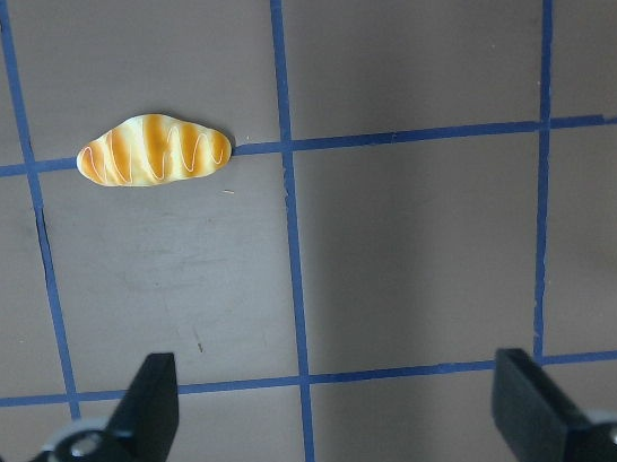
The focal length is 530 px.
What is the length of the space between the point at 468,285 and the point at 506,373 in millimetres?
402

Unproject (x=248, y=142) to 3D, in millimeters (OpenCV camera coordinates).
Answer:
(-56, -81, 487)

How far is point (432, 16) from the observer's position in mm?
469

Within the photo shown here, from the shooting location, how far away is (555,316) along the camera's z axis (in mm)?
535

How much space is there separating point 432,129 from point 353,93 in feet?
0.264

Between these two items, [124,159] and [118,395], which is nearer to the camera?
[124,159]

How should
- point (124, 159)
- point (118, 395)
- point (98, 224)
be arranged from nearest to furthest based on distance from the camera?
point (124, 159) < point (98, 224) < point (118, 395)

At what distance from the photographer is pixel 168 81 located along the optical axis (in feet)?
1.552

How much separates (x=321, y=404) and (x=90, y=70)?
393 mm

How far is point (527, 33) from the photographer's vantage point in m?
0.474

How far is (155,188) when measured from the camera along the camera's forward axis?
1.620 ft

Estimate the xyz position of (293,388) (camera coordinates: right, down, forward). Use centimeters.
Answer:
(-1.6, 16.2, 54.3)

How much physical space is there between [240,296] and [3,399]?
271mm

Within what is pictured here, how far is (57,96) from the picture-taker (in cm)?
47.2

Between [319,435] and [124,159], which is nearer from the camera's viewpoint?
[124,159]

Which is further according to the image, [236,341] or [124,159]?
[236,341]

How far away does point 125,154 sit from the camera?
464mm

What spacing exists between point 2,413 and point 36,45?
37.1cm

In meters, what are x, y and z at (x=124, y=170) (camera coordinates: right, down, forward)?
(-0.163, -0.054, 0.467)

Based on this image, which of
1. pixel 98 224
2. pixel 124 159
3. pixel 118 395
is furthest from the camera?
pixel 118 395

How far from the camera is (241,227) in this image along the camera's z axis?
50.5 cm

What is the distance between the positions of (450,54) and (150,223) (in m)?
0.316

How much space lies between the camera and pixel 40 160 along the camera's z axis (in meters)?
0.485
